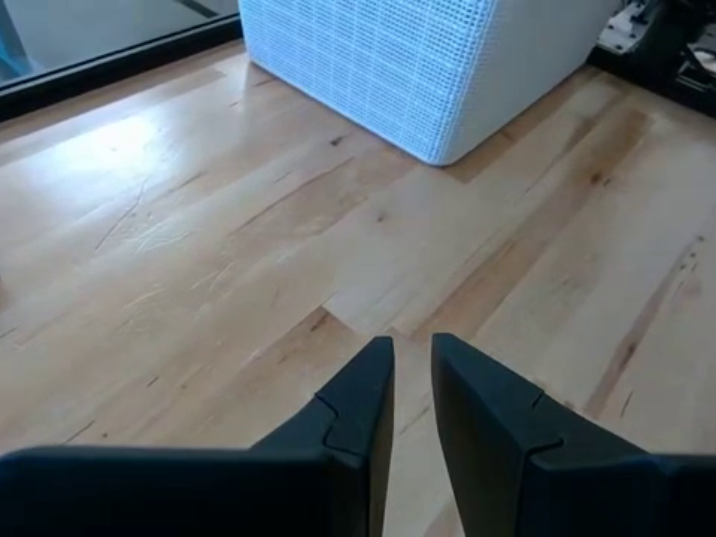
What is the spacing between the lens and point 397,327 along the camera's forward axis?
0.32m

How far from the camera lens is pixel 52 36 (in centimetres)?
231.6

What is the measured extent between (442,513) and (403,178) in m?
0.27

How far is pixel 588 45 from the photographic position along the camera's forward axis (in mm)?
561

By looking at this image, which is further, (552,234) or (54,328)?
(552,234)

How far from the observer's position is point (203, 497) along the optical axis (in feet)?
0.12

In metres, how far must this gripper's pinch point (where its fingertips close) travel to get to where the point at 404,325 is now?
0.21

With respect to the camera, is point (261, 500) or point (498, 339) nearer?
point (261, 500)

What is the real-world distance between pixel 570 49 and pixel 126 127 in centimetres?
45.2

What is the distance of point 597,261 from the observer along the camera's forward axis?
383 mm

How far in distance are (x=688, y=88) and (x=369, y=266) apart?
1.572 ft

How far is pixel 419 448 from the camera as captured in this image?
0.891ft

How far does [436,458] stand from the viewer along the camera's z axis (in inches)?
10.58

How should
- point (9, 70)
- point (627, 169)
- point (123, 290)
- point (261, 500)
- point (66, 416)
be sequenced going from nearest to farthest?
point (261, 500), point (66, 416), point (123, 290), point (627, 169), point (9, 70)

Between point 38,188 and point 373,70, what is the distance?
28.0cm

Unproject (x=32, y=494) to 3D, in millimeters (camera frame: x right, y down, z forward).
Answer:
(-24, 17, 36)

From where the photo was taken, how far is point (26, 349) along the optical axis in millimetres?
283

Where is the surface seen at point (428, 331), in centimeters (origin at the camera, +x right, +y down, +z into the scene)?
(4.7, 4.2, 32.2)

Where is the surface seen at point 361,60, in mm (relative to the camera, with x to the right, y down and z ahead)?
(3, -174, 404)

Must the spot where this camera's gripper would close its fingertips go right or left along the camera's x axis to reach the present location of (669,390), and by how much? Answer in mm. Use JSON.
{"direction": "right", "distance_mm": 194}

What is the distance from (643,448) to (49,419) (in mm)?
341

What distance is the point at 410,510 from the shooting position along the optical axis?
25.0cm

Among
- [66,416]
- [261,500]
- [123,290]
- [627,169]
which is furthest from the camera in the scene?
[627,169]

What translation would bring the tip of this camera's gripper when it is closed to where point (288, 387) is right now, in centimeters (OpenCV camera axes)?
(-5.2, 5.0, 17.7)

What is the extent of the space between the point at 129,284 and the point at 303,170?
0.17 m

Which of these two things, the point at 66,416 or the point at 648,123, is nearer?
the point at 66,416

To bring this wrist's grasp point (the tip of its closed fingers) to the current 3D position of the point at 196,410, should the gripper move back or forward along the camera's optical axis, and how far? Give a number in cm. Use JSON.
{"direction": "forward", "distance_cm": 16.2}
